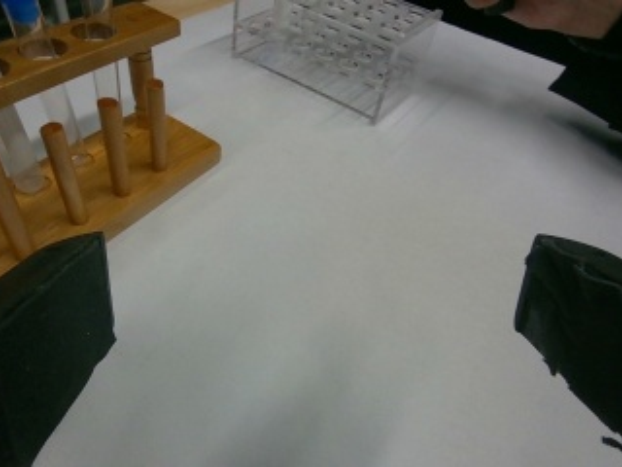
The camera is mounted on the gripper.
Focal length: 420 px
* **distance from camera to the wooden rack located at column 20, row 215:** 17 centimetres
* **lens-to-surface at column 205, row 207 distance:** 26 centimetres
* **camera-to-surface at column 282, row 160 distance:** 30 centimetres
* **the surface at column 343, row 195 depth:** 29 centimetres
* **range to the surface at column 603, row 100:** 37 centimetres
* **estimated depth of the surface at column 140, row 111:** 26 centimetres
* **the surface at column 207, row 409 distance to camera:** 18 centimetres
